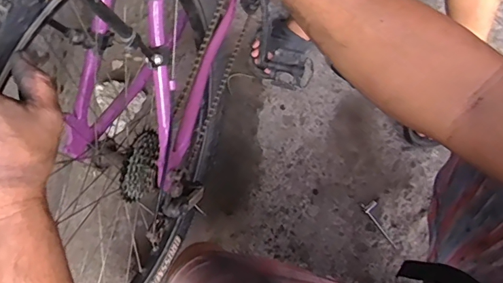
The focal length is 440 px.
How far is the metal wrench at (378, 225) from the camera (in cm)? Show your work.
Opposite edges: (373, 199), (394, 249)
Real size across the line of sight ≈ 11.5 cm
Size in pixels = sqrt((394 - 373)^2 + (249 - 199)^2) = 54 px
Depth = focal length * real size / size in pixels = 440 * 11.5 / 54 = 93.7 cm
